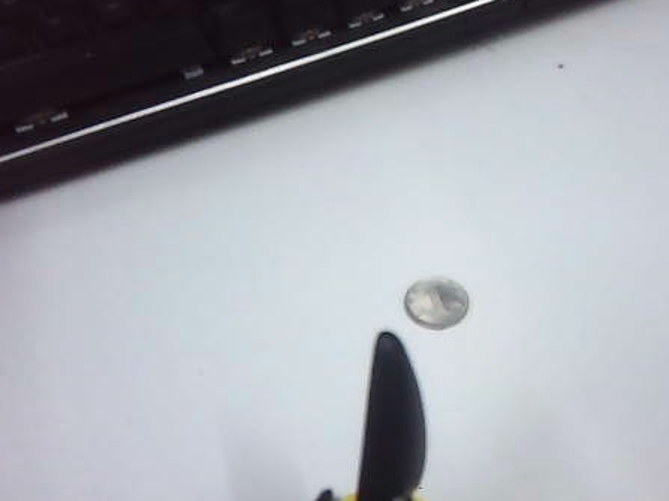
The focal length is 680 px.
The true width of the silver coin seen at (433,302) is 1.9 centimetres.
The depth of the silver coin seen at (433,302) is 20.0 centimetres.
